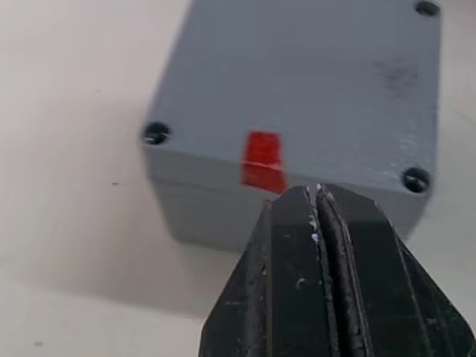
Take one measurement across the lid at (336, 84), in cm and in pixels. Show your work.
Real size ≈ 7.6 cm
Endpoints: (163, 75), (436, 90)
Size in the image = √((436 - 163)² + (90 - 75)²) = 273 px
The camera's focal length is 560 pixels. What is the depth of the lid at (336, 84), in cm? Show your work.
Distance = focal length × real size / size in the image = 560 × 7.6 / 273 = 15.6 cm
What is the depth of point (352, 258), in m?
0.070
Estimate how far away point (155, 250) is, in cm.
18.7
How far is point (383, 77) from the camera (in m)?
0.156
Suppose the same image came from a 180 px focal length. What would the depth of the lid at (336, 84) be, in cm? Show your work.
Distance = focal length × real size / size in the image = 180 × 7.6 / 273 = 5.0 cm
